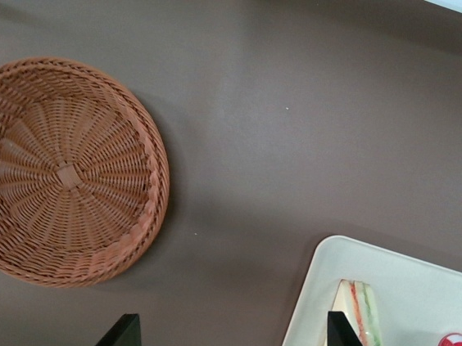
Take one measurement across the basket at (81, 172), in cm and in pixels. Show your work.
Real size: about 28.3 cm
Edge pixels: (80, 63), (80, 285)
Size in pixels = 285 - 63 = 222 px
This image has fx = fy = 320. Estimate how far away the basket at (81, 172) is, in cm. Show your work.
Distance = focal length * real size / size in pixels = 320 * 28.3 / 222 = 40.8 cm
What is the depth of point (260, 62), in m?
0.438
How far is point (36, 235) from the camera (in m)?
0.455
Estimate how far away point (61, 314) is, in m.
0.479
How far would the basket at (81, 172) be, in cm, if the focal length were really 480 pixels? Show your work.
Distance = focal length * real size / size in pixels = 480 * 28.3 / 222 = 61.2 cm
